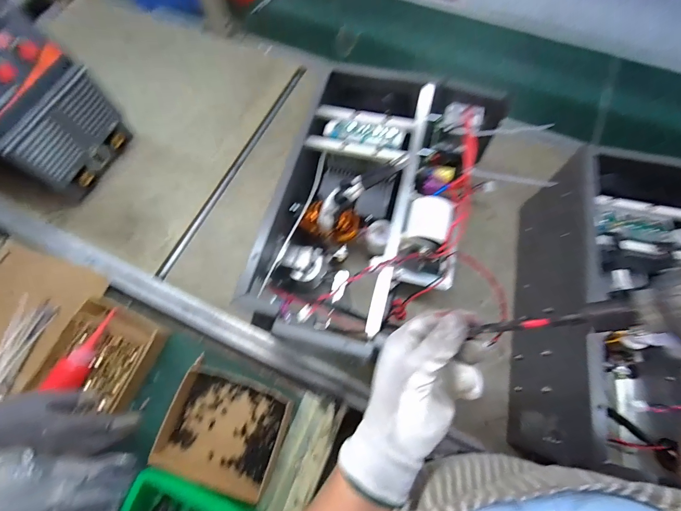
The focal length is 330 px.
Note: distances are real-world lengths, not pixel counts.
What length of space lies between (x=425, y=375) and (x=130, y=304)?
556 mm

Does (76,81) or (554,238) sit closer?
(554,238)

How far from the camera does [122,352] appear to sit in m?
0.532

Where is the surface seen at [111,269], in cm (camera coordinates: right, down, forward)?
(-43.5, 2.7, 63.0)

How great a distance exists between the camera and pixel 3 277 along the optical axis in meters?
0.602

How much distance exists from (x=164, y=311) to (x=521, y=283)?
64.2 cm

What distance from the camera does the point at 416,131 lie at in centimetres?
49.0

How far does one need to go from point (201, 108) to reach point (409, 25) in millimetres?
572

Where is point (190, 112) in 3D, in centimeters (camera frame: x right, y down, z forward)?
(-35.9, -34.0, 79.2)

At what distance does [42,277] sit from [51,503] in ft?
1.275

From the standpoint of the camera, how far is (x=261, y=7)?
2.988 ft

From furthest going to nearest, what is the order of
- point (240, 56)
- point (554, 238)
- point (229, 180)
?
point (240, 56)
point (229, 180)
point (554, 238)

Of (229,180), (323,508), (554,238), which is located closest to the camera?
(323,508)

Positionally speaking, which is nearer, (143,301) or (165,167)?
(143,301)

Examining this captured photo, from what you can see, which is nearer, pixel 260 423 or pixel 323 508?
pixel 323 508

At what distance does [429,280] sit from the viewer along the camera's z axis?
512 mm

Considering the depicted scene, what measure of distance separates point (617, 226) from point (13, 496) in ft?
2.704

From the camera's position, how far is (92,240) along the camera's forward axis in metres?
0.650

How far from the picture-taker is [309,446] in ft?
1.669

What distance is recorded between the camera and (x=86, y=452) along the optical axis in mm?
420

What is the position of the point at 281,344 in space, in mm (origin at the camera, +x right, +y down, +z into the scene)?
(-103, 155, 576)

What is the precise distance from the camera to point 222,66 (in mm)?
833

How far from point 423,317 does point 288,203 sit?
31.9 centimetres
